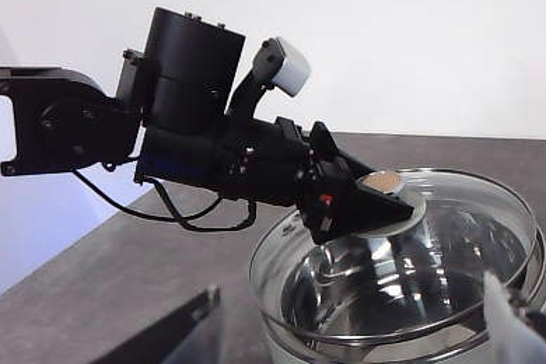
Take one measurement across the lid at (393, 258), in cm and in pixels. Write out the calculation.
Actual span ≈ 23.6 cm
Edges: (264, 313), (525, 204)
Span in pixels = √((525 − 264)² + (313 − 204)²) = 283 px
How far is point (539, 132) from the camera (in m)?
0.93
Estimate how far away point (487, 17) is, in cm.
87.2
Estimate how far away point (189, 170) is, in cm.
40.4
